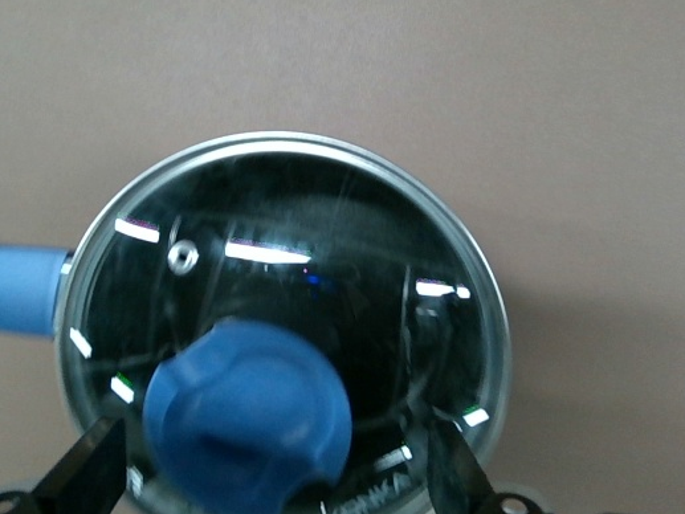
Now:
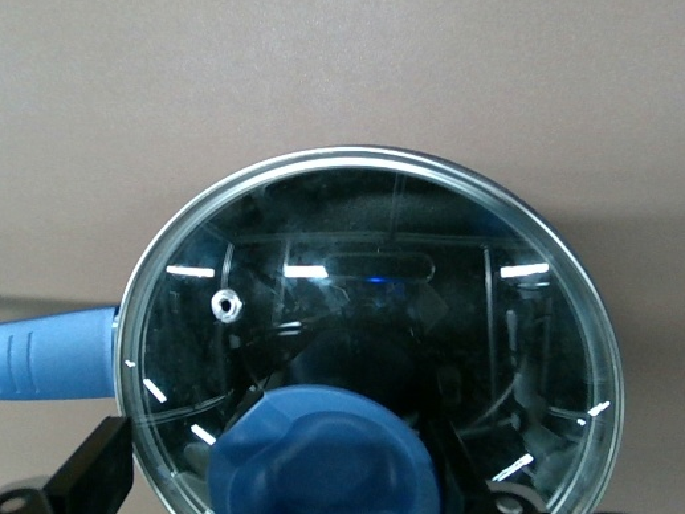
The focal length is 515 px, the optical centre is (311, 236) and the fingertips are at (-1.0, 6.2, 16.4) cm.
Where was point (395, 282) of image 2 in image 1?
[326, 278]
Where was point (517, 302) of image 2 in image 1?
[425, 319]
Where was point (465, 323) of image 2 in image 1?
[380, 328]
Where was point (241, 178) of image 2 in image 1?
[217, 145]
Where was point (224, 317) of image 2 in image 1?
[177, 269]
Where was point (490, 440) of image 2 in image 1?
[384, 432]
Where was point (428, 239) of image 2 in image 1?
[361, 245]
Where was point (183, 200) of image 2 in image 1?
[154, 161]
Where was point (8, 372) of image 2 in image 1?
out of view
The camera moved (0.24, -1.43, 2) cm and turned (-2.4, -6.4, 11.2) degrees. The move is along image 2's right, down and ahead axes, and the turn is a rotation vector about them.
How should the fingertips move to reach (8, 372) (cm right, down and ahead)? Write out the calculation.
In image 1: out of view, so can't triangulate
Estimated depth ≈ 19.2 cm
Right of the camera ≈ -11.4 cm
Down from the camera ≈ 5.2 cm
From the fingertips = (right, down, depth) - fingertips = (-11.4, 5.2, 19.2) - (-1.0, 6.2, 16.4) = (-10.4, -1.0, 2.8) cm
Would closing now pinch that exact spot? no
